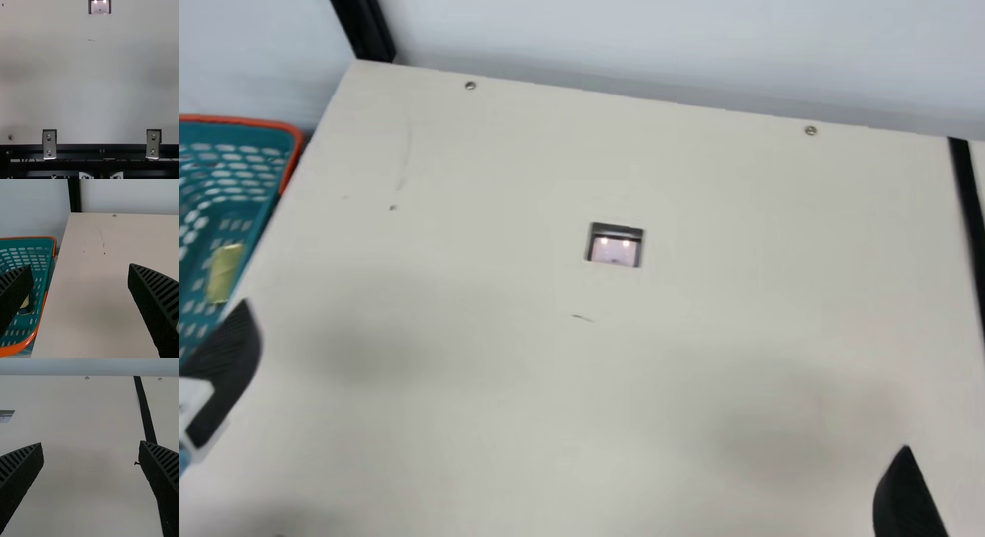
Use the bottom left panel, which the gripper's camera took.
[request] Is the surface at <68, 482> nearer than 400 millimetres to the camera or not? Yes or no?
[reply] yes
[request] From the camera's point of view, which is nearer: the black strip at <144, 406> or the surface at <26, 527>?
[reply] surface at <26, 527>
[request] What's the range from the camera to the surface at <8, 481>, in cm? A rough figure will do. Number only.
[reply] 8
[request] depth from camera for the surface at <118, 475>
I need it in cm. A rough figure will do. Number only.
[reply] 29
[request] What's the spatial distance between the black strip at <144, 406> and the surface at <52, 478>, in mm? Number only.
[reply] 312
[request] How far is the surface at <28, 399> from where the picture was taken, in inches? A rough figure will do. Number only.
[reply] 18
